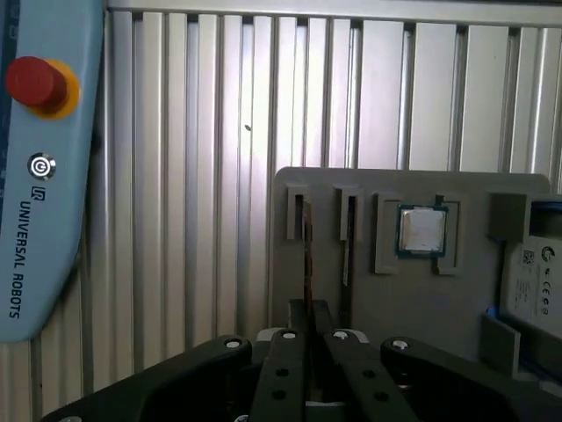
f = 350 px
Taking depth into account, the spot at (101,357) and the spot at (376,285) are 21.8 centimeters apart.
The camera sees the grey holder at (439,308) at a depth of 26.2 centimeters.
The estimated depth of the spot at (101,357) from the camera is 26.6 centimeters.
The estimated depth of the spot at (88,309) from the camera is 26.3 centimeters.
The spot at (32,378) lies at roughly 26.8 centimeters from the camera.
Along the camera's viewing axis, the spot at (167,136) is 25.4 centimeters out.
